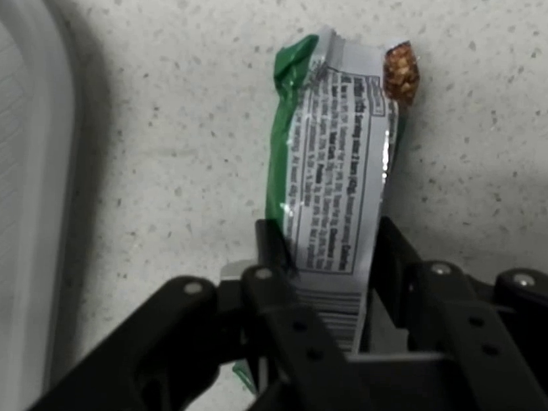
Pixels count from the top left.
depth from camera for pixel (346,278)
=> Roughly 6 inches.
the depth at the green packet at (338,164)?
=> 6 inches or so.
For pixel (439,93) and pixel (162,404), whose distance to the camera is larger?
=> The farther one is pixel (439,93).
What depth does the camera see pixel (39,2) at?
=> 6 inches or so.
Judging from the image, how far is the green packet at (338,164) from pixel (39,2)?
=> Looks like 4 inches.
